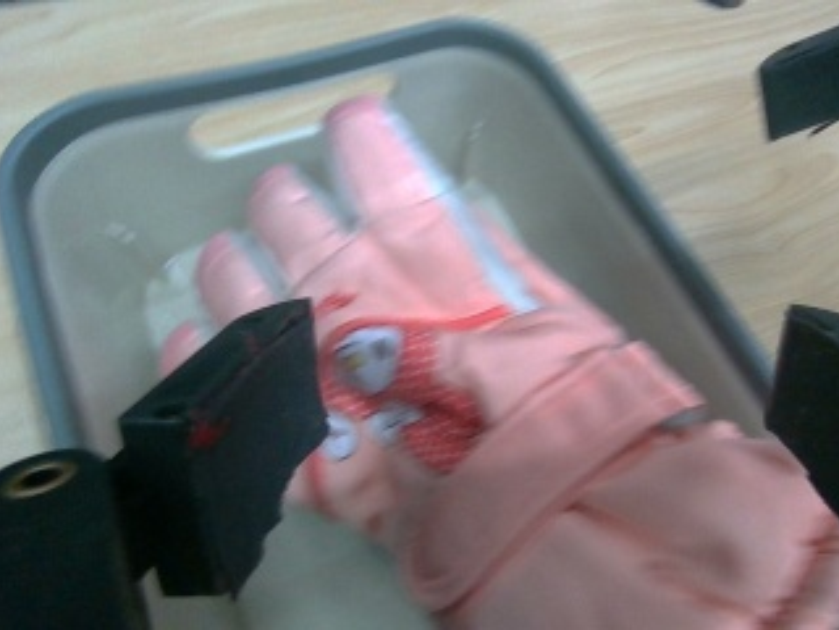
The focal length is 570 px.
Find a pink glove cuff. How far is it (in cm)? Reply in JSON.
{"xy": [596, 410], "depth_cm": 13.6}
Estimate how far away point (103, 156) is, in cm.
20.6
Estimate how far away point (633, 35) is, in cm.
39.3
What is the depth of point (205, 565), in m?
0.067
